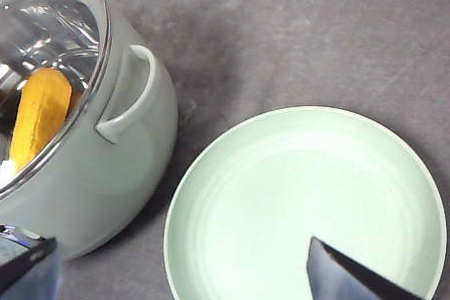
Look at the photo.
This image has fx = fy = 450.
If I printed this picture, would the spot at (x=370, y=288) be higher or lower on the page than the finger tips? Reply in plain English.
The spot at (x=370, y=288) is lower in the picture.
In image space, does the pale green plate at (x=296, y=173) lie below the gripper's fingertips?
No.
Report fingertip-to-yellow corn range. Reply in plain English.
Distance is 12.8 in.
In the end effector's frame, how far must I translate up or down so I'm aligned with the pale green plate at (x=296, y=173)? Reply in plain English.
It's 2.7 in down.
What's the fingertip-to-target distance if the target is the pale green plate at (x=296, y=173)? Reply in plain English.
9.9 in from the fingertips.
